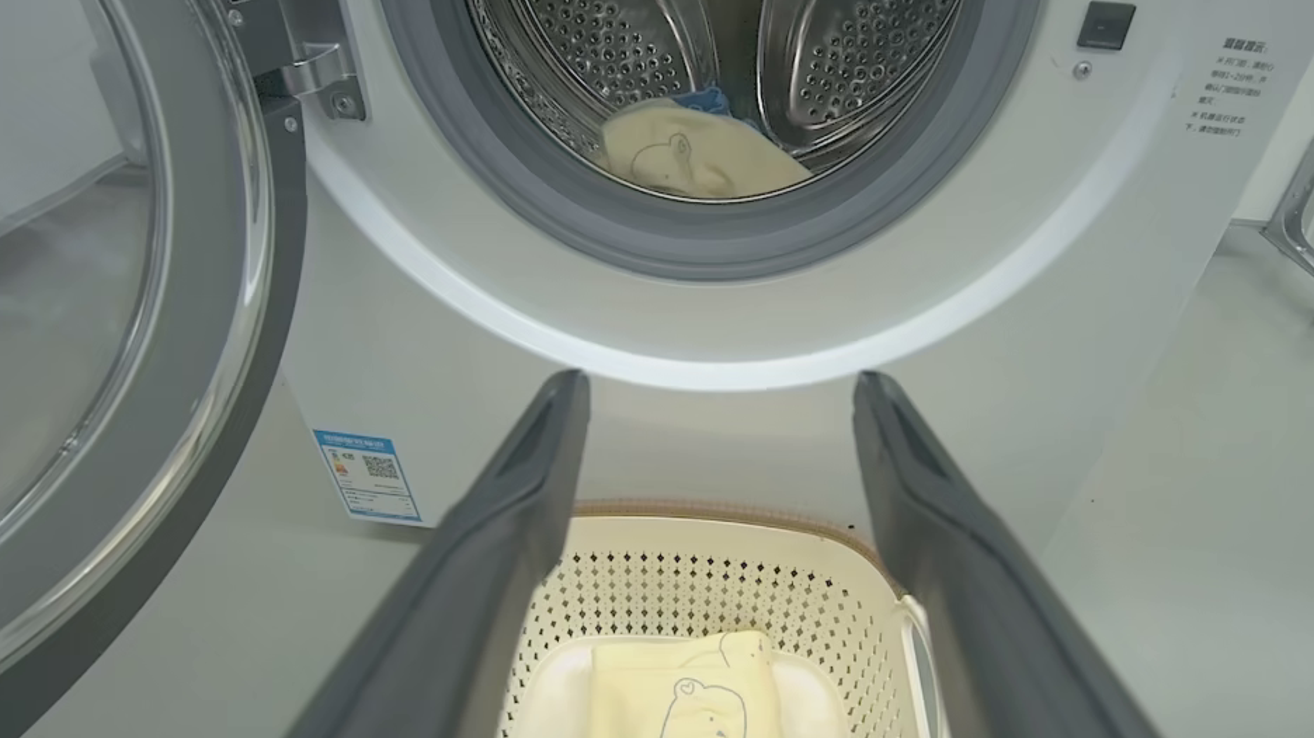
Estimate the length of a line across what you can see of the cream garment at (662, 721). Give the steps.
True size ≈ 12.7 cm
Endpoints: (590, 721), (779, 721)
Size in the image = 779 - 590 = 189 px
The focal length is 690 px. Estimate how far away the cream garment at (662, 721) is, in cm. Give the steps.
Distance = focal length · true size / size in the image = 690 · 12.7 / 189 = 46.4 cm
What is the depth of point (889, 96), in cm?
40.3
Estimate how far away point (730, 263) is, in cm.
41.7
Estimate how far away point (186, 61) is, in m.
0.273
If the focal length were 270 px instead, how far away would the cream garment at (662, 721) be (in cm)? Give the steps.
Distance = focal length · true size / size in the image = 270 · 12.7 / 189 = 18.1 cm
